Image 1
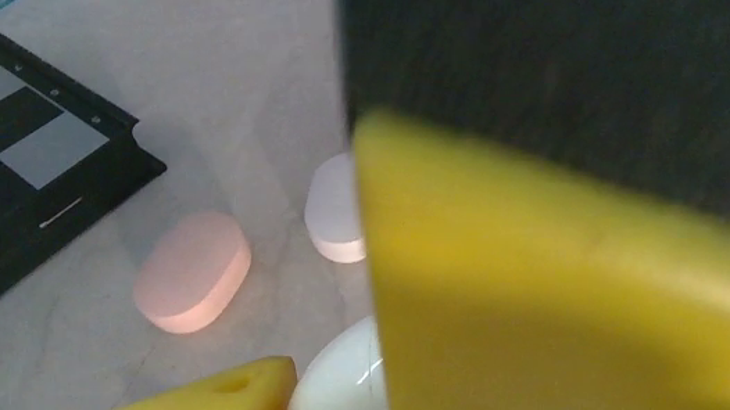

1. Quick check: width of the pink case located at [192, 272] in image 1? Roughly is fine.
Looks like 4 cm.
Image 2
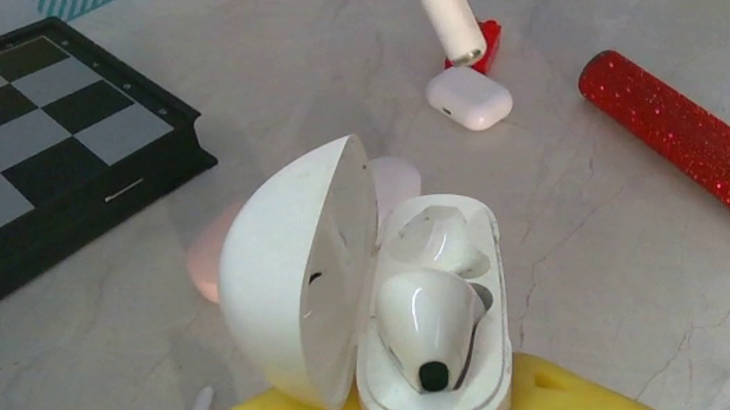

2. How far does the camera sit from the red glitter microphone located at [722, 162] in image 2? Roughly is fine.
32 cm, roughly.
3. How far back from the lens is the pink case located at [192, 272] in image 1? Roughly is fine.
I'd say 25 cm.
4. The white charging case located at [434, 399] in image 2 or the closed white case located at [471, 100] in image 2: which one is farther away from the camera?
The closed white case lies farther out.
